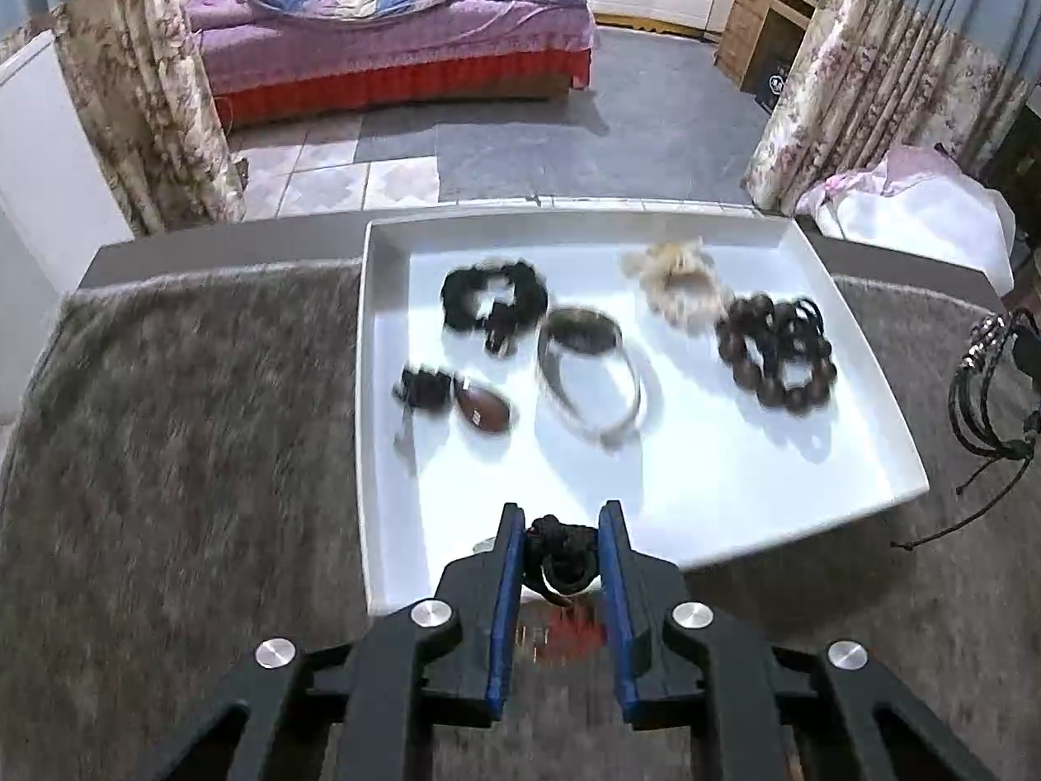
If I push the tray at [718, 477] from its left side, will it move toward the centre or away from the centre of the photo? away from the centre
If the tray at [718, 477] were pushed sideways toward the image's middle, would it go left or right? left
